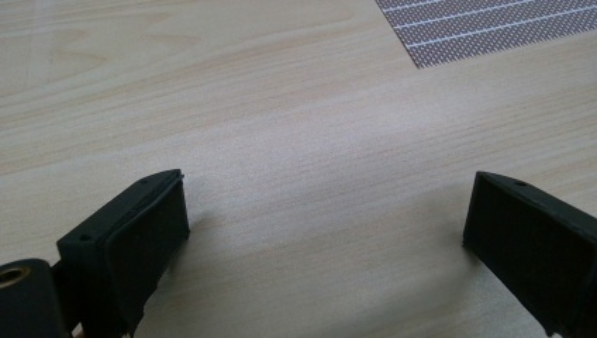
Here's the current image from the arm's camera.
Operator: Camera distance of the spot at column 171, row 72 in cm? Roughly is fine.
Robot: roughly 13 centimeters
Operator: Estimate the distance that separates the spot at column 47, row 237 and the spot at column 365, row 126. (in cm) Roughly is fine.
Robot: roughly 12 centimeters
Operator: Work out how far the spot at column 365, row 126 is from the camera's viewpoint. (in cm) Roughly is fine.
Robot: roughly 12 centimeters
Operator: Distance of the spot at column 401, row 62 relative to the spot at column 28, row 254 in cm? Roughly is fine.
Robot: roughly 15 centimeters
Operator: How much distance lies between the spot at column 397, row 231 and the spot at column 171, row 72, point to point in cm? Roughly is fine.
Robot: roughly 11 centimeters
